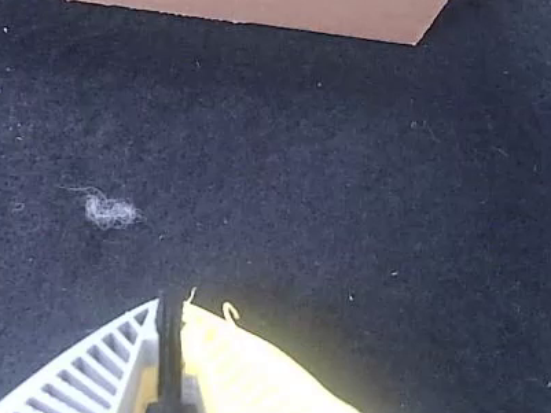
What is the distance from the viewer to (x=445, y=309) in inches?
7.01

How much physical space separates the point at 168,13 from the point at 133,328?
113 millimetres

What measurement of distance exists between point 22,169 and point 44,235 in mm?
21

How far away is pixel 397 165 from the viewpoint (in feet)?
0.619

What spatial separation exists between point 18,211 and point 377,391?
11.1 centimetres

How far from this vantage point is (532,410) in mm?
173

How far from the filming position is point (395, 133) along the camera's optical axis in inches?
7.54

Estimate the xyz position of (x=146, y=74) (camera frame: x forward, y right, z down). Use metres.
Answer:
(0.189, -0.040, -0.041)

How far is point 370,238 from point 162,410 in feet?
0.250

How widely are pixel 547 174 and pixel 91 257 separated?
136 mm

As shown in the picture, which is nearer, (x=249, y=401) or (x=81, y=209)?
(x=249, y=401)

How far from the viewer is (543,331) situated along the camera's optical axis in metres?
0.179

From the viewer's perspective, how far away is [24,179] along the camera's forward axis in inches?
6.92

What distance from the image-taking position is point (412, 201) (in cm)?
18.6

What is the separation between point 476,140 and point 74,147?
12.0cm

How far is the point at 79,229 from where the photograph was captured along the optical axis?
0.173 m

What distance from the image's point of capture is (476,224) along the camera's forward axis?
18.6 centimetres

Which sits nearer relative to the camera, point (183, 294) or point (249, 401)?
point (249, 401)

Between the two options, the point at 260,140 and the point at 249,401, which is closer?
the point at 249,401

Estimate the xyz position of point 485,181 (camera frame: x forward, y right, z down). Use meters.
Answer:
(0.190, 0.062, -0.007)

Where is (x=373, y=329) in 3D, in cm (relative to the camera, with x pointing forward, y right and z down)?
(17.4, 2.7, 3.4)
